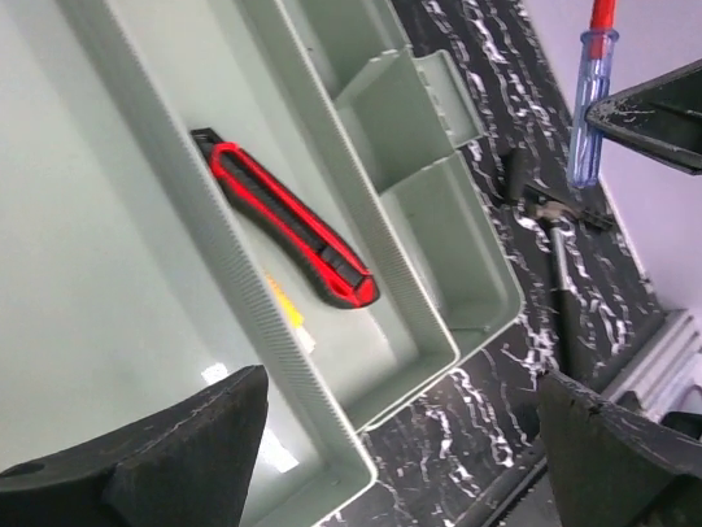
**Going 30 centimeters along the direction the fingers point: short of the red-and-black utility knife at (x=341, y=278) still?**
no

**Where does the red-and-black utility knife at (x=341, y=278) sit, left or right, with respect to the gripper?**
left

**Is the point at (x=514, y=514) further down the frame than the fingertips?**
yes

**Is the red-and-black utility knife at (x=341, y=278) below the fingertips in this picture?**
no

